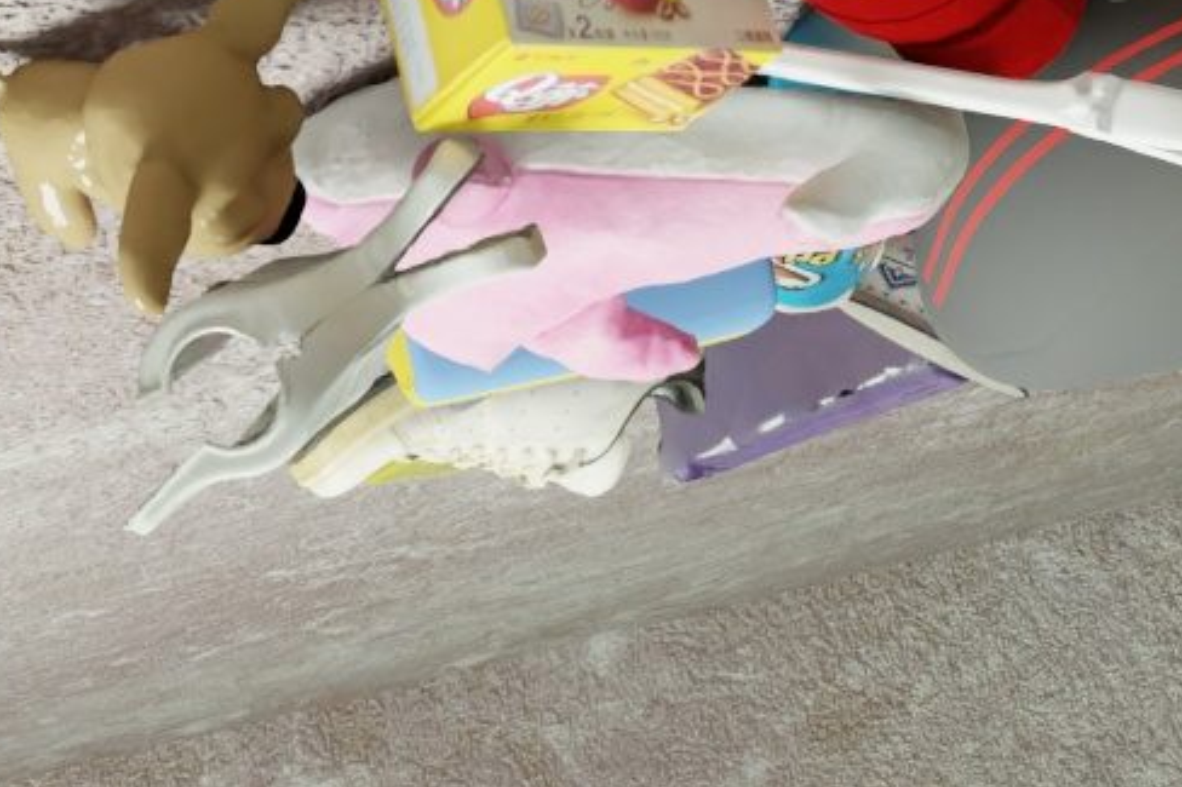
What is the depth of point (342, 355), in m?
0.65
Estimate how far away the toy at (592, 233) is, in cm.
81.1
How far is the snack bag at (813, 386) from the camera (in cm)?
127.5
